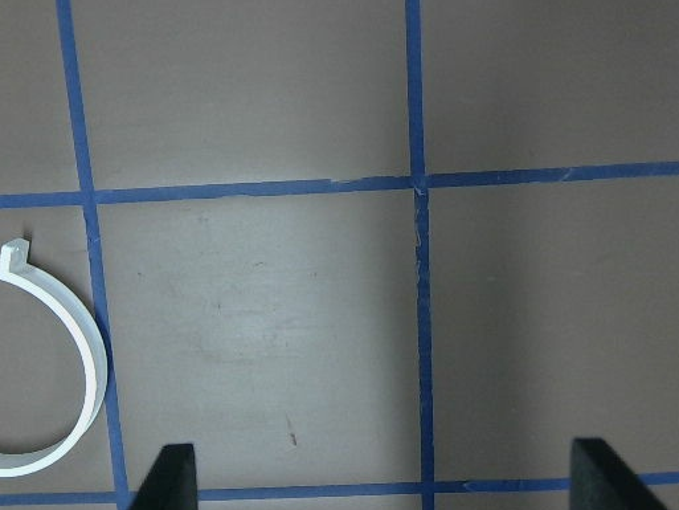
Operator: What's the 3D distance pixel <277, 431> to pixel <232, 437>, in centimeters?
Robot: 3.6 cm
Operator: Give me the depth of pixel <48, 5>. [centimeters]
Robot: 41.4 cm
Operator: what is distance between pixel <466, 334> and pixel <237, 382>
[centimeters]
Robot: 17.6 cm
